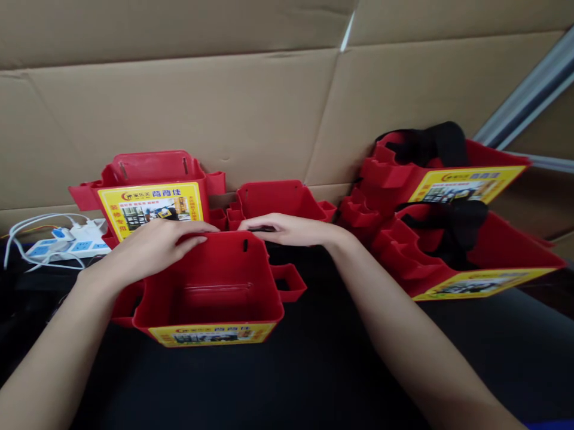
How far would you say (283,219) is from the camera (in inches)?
10.18

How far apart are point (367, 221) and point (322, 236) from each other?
0.666 ft

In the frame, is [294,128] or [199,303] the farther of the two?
[294,128]

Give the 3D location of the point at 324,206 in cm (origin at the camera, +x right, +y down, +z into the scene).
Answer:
(7.1, -2.3, 44.9)

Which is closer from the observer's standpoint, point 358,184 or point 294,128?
point 294,128

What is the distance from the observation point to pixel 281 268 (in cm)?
26.1

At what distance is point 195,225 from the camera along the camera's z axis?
7.46 inches

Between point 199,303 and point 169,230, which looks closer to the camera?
point 169,230

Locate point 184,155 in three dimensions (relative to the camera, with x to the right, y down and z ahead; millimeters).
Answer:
(-169, -137, 289)

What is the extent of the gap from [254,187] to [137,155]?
0.230 metres

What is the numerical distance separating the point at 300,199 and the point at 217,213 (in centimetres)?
19.4

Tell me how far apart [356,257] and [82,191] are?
0.344 m

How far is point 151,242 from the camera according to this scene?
0.484 feet

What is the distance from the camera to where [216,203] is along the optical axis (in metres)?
0.387

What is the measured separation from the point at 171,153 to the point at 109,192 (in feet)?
0.478

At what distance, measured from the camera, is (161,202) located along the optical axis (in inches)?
8.54

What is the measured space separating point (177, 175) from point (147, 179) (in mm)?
56

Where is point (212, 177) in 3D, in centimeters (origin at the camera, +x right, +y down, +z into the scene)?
(-10.5, -7.4, 26.3)

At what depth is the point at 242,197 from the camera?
39.7cm

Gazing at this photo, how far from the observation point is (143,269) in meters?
0.144

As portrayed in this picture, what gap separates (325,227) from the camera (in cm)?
26.1
